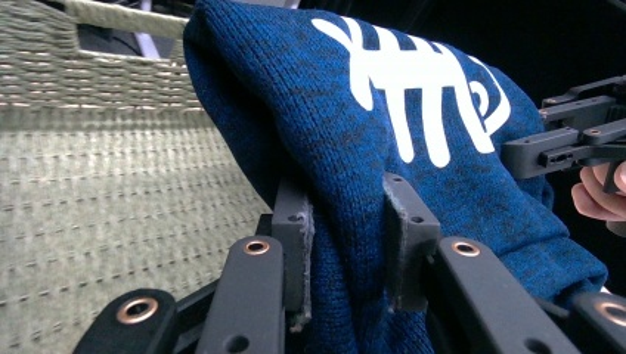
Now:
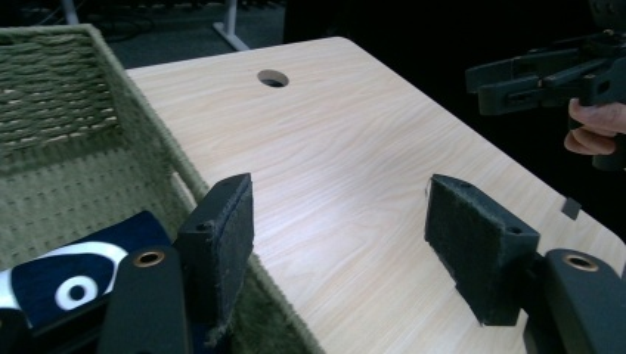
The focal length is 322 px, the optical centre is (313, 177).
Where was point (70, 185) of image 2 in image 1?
[203, 147]
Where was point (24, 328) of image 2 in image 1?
on the gripper
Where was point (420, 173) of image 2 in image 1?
hidden
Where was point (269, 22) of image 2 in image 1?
hidden
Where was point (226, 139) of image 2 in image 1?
hidden
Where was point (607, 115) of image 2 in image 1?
out of view
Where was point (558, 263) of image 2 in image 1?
on the gripper
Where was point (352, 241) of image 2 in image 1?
hidden
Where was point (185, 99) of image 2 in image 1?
hidden
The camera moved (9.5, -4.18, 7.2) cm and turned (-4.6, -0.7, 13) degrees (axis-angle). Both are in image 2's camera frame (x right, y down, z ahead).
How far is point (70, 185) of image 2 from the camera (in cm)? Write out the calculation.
In image 1: (203, 147)
Lens distortion: small
Without the rotation = (203, 147) rotated by (4.6, 0.7, -13) degrees = (200, 146)
Disparity in x = 200 - 70 = 130 px
Pixels from centre = 200 - 313 = -113 px
Depth = (focal length * move right - pixels from centre * move ahead) / disparity = (322 * 9.5 - (-113) * 7.2) / 130 = (3059 - (-813.6)) / 130 = 3872.6 / 130 = 29.8 cm
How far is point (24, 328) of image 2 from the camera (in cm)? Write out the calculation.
In image 1: it moves with the camera, so can't triangulate
Depth by eye: about 5.3 cm
